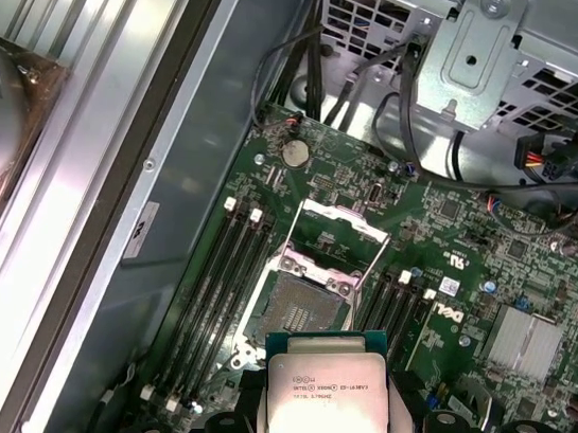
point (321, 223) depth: 31.5 cm.
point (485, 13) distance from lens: 23.6 cm.
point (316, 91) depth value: 33.2 cm.
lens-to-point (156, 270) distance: 25.8 cm.
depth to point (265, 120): 32.1 cm.
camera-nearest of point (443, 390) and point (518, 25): Point (518, 25).
